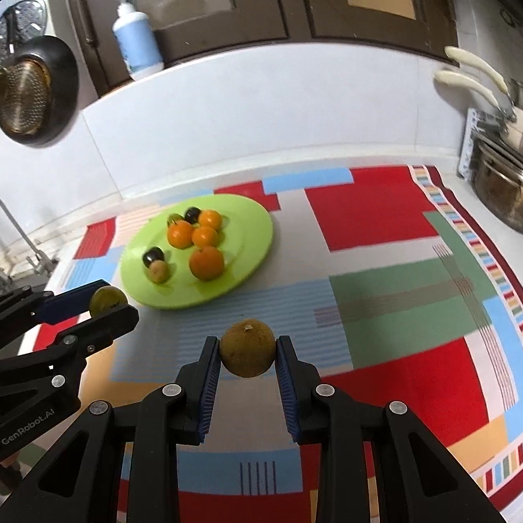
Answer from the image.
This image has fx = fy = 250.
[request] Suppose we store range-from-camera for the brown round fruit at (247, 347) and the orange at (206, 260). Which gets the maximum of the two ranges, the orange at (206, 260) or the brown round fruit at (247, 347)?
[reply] The orange.
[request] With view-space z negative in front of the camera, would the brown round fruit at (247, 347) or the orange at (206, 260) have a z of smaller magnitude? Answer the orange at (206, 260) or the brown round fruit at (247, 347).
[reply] The brown round fruit.
